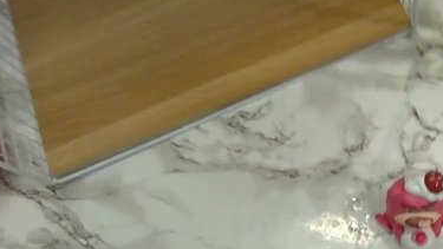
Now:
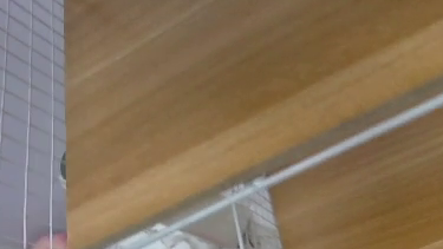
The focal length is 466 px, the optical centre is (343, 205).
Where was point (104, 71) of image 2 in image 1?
out of view
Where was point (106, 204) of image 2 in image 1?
out of view
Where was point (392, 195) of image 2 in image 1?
[165, 33]
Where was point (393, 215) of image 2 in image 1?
[166, 55]
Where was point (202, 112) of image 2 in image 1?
out of view
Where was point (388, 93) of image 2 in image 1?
out of view
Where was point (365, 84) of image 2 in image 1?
out of view
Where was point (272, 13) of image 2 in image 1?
out of view
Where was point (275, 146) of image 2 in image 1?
out of view
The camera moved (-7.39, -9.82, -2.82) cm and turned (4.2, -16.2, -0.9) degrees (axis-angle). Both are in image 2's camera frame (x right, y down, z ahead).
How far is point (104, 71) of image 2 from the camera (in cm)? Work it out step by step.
In image 1: out of view, so can't triangulate
Depth by eye ≈ 24.2 cm
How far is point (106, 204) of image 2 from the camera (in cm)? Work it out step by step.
In image 1: out of view, so can't triangulate
Depth by eye ≈ 21.0 cm
